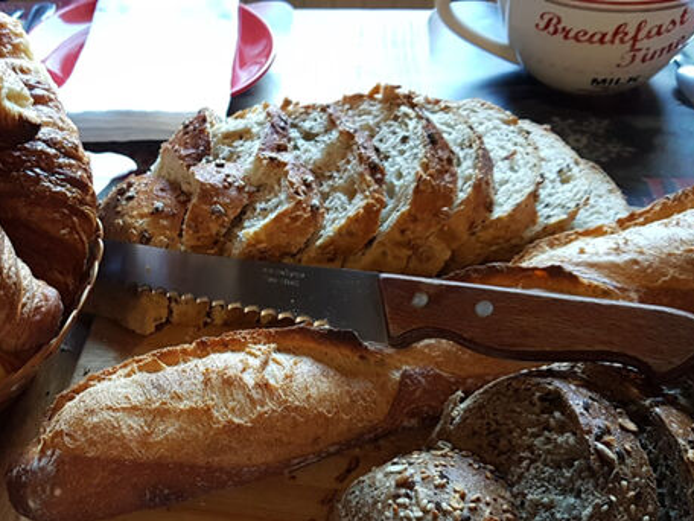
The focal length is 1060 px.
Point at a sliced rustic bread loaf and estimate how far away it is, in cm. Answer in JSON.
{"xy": [404, 180], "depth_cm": 47.6}
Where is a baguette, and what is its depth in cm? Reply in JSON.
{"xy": [227, 415], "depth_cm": 39.7}
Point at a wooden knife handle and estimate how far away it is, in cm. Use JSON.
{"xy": [544, 323], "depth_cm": 39.6}
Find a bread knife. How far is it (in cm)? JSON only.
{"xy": [426, 308], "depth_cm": 40.9}
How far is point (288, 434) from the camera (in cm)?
40.1
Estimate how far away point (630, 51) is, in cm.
57.6
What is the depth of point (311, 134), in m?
0.514
